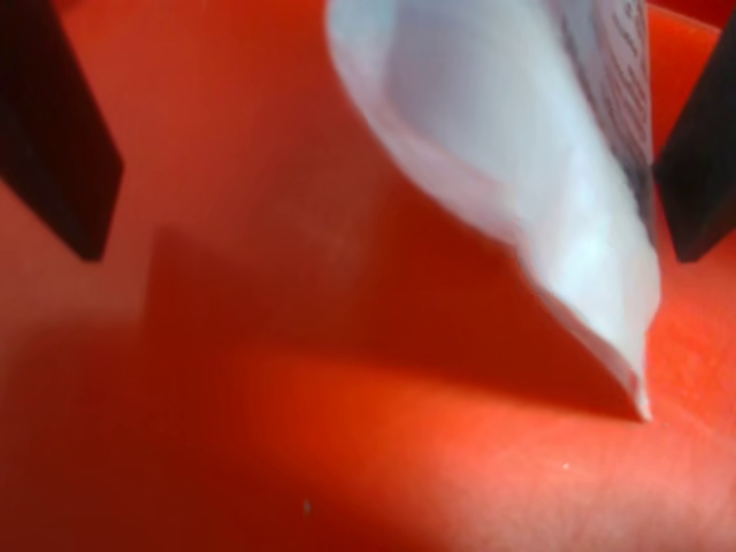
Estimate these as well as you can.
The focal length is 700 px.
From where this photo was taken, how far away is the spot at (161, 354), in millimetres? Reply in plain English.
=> Its depth is about 108 millimetres.
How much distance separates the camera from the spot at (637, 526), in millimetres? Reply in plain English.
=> 94 millimetres, roughly.
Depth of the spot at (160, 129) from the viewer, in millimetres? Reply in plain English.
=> 128 millimetres, roughly.
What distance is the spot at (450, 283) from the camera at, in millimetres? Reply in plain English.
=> Looks like 112 millimetres.
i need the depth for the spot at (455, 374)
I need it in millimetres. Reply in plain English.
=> 105 millimetres.
